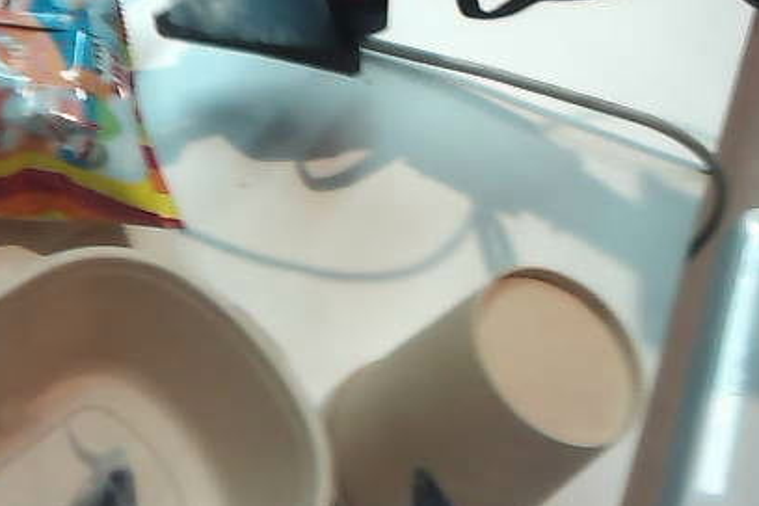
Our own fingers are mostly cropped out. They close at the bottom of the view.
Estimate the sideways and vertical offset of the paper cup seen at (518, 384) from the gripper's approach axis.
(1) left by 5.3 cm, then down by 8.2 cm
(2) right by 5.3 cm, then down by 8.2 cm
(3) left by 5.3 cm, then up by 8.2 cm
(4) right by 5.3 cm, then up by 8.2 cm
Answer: 2
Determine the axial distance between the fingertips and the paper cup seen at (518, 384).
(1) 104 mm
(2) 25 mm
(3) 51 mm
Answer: 1
